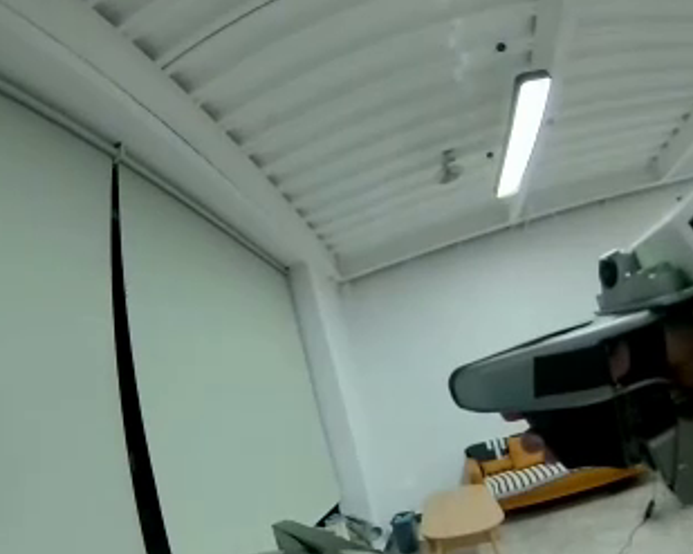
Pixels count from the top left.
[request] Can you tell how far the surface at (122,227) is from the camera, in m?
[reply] 1.312 m
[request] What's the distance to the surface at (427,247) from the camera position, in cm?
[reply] 391.5 cm
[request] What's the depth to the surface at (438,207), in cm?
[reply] 361.1 cm
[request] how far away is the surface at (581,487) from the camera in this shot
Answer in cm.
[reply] 225.3 cm
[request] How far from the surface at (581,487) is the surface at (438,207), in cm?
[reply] 298.3 cm
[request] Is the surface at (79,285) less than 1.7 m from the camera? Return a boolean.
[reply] True
